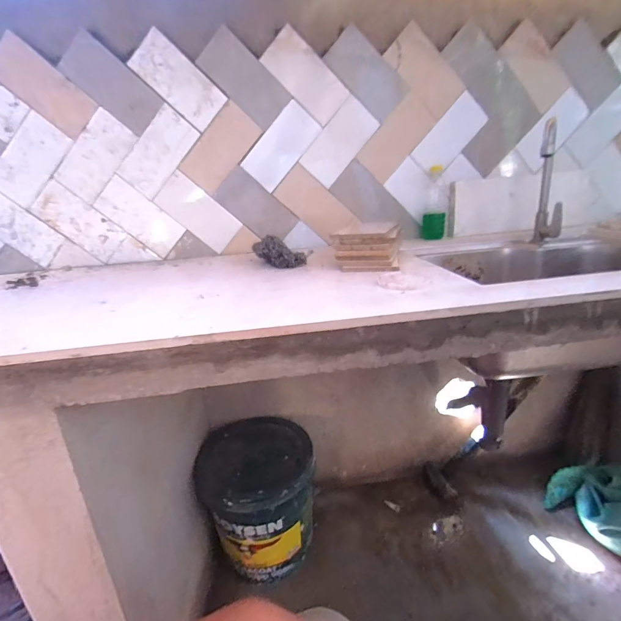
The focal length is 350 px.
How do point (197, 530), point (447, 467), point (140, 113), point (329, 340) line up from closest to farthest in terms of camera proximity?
point (329, 340)
point (140, 113)
point (197, 530)
point (447, 467)

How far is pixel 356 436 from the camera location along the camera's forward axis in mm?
1172

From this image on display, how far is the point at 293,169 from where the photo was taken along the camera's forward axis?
889mm

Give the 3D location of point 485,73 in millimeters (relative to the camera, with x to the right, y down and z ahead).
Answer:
(454, -616, 912)

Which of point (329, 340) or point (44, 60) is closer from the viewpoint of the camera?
point (329, 340)

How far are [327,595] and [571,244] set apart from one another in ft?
3.947

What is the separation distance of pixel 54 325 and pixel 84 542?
0.987ft

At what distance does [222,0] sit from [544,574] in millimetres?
1561

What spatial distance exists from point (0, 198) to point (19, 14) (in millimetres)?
376

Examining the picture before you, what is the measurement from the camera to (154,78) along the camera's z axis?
2.536 ft

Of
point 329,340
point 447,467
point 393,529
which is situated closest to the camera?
point 329,340

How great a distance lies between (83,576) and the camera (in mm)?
498

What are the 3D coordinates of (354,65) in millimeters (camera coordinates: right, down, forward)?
(103, -579, 829)

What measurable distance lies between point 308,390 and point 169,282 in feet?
1.961

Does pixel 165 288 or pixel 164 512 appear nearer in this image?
pixel 165 288

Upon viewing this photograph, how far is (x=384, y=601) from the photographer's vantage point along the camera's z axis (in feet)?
3.091

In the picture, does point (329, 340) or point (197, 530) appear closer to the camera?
point (329, 340)

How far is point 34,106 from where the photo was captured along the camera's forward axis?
770 millimetres

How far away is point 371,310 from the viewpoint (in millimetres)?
458

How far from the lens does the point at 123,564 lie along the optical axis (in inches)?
21.52

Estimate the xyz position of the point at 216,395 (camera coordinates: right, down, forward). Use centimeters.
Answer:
(-27.9, 25.2, 104.3)

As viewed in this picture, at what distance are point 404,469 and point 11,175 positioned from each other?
1.402m

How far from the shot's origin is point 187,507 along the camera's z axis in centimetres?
86.3
